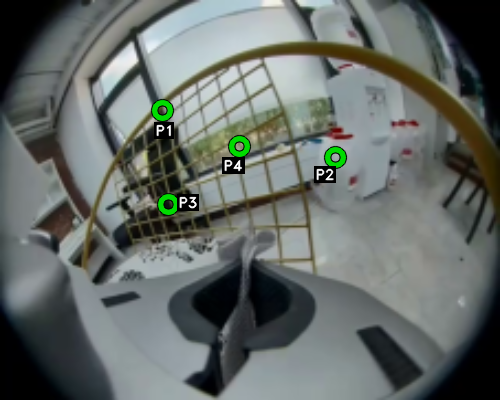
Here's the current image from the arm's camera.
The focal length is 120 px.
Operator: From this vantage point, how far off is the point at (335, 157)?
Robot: It's about 51.7 centimetres away.
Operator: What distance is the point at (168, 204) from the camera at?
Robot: Roughly 59.9 centimetres.
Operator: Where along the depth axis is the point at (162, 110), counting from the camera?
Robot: Maybe 79.6 centimetres.
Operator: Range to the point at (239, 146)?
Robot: Maybe 114.2 centimetres.
